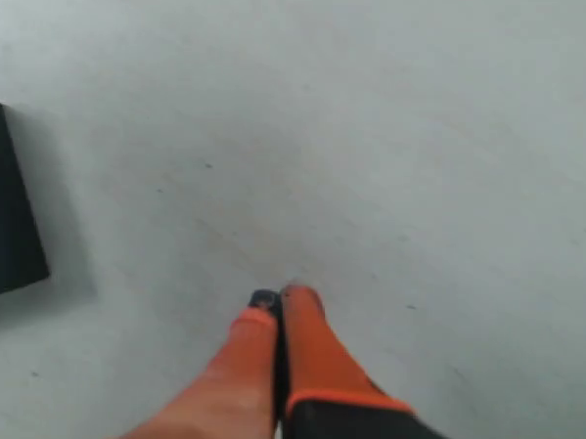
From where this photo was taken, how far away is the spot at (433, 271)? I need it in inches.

It's 8.0 in away.

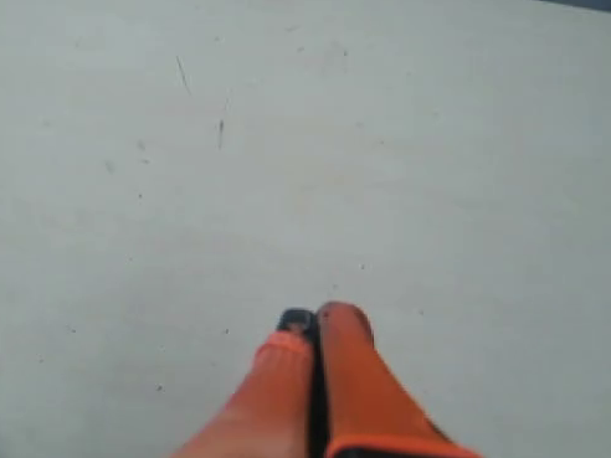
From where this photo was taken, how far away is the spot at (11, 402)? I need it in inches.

It's 14.5 in away.

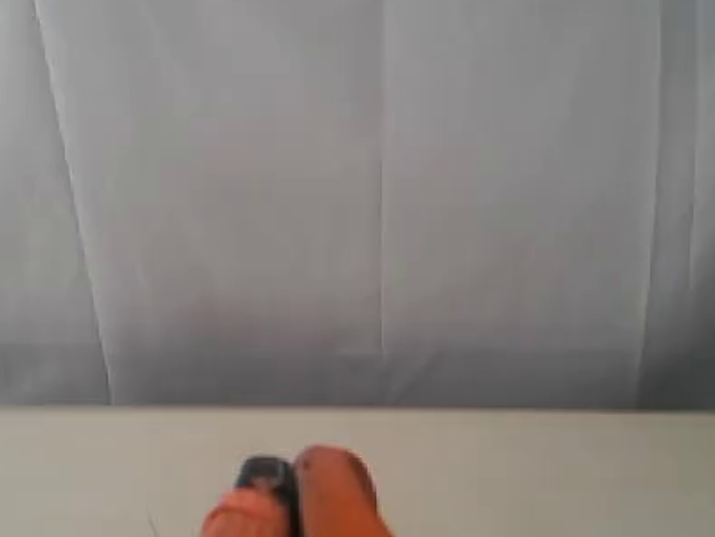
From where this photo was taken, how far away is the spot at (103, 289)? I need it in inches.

It's 29.1 in away.

